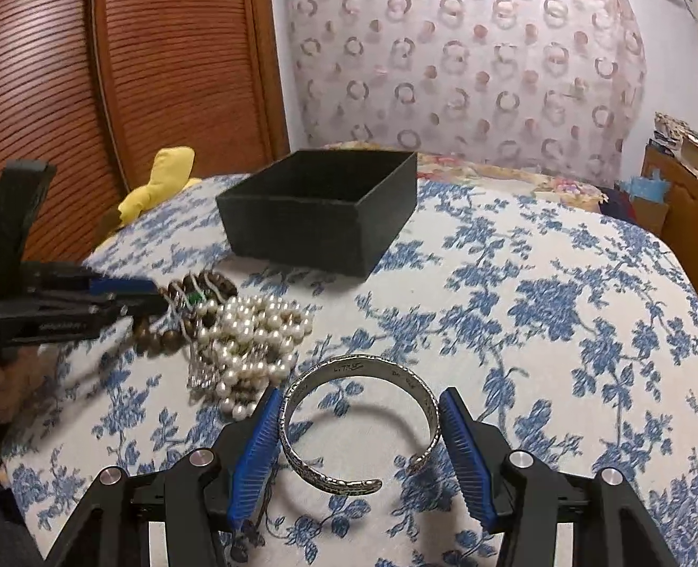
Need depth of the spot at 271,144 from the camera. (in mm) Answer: 1401 mm from the camera.
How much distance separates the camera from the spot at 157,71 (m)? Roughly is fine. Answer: The depth is 0.75 m.
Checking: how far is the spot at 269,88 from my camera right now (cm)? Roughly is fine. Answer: That's 130 cm.
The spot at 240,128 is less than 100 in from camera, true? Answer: Yes
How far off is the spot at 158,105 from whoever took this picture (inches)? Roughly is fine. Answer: Estimated at 31 in.
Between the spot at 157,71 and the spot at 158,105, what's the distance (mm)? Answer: Close to 121 mm.
